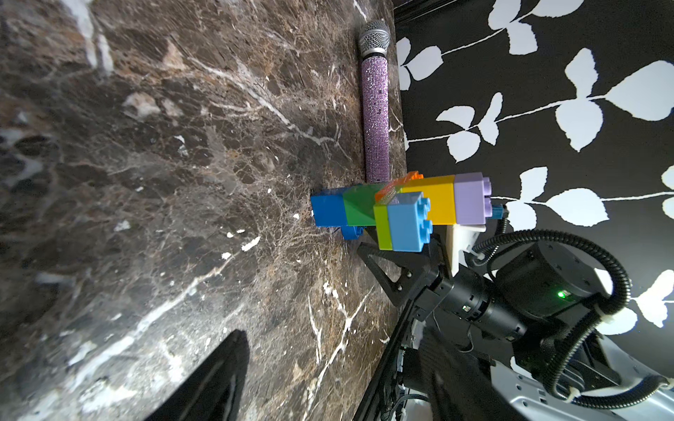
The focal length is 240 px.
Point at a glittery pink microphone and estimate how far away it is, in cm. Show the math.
Position in the image: (376, 109)
Edges: (360, 101), (388, 101)
Size in the image = 388 - 360 = 28 px
Real size: about 4.3 cm
Depth = focal length * real size / size in the image = 240 * 4.3 / 28 = 36.9 cm
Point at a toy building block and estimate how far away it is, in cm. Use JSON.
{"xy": [401, 208], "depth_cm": 16.1}
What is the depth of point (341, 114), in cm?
32.5
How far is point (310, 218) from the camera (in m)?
0.250
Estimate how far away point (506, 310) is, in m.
0.261
